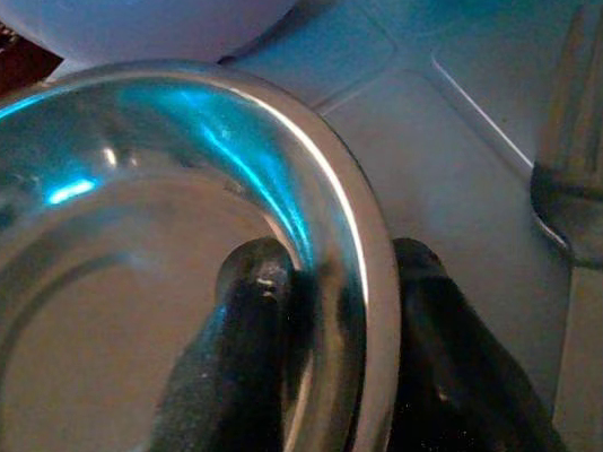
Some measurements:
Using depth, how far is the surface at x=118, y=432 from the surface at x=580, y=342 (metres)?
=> 0.101 metres
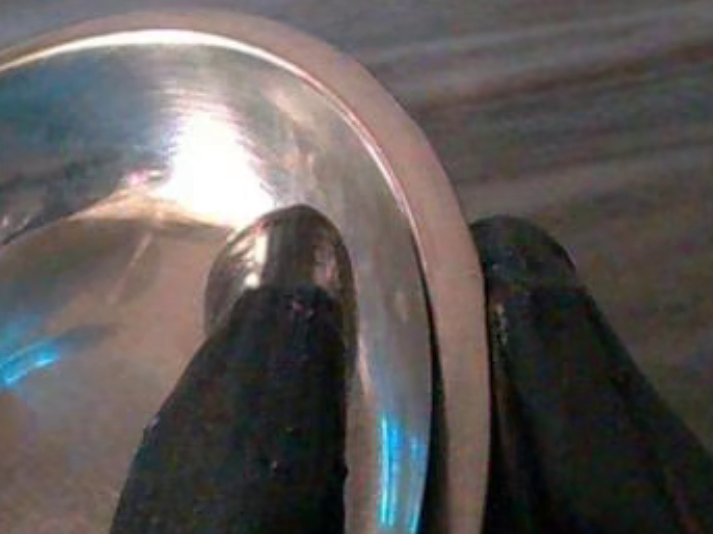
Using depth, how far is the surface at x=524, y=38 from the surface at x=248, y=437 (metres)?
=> 0.186 metres
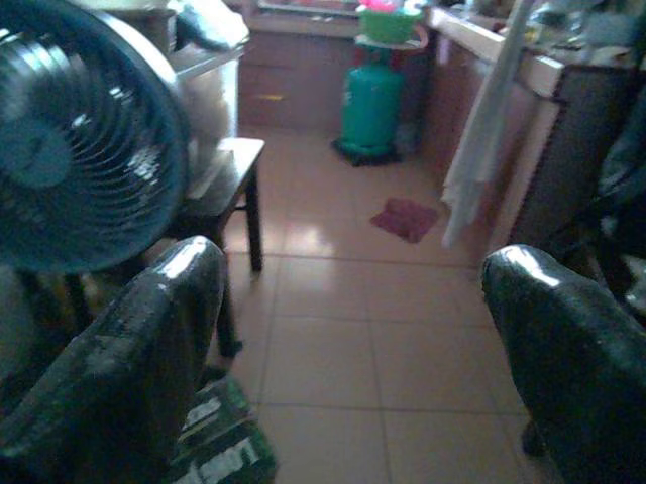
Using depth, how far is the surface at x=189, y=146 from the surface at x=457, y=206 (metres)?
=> 1.001 metres
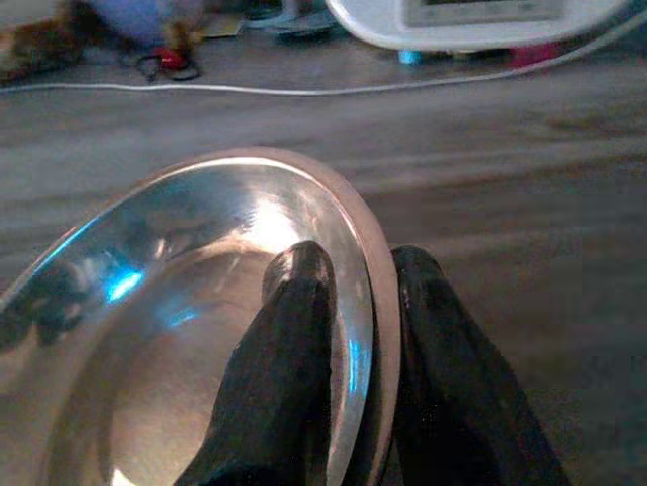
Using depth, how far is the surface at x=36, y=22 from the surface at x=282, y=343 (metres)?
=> 0.485 metres
